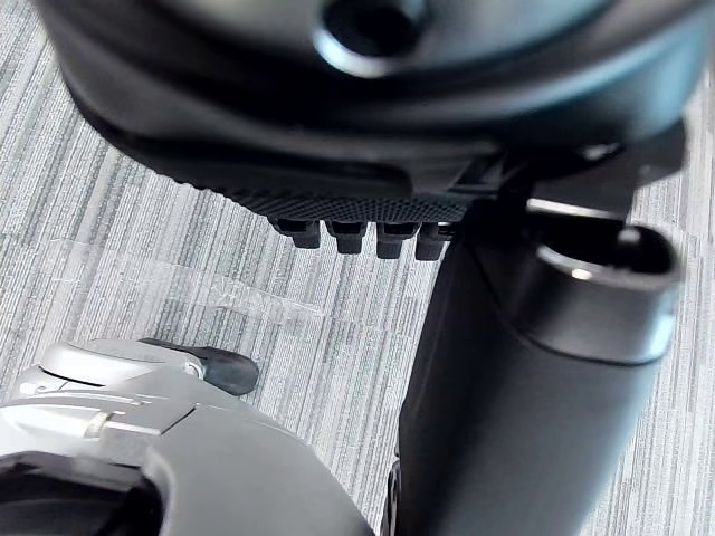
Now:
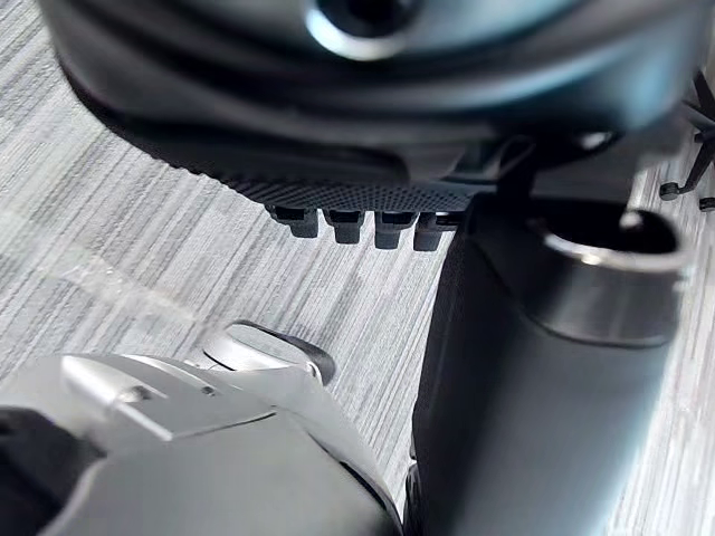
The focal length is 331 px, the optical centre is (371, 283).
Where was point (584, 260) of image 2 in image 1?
moved
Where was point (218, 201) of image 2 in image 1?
hidden
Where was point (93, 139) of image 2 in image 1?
hidden
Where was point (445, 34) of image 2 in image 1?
moved
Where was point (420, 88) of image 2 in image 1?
moved
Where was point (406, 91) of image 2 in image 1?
moved
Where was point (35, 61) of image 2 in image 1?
hidden
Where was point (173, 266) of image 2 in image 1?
[292, 263]
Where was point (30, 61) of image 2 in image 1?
hidden
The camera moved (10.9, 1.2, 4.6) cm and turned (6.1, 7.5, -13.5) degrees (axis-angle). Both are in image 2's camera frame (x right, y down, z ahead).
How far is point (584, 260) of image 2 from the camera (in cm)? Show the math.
Match in image 1: it moved, so can't triangulate
Depth by eye ≈ 4.2 cm
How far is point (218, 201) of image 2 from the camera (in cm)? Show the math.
Match in image 1: hidden, so can't triangulate
Depth by eye ≈ 60.3 cm
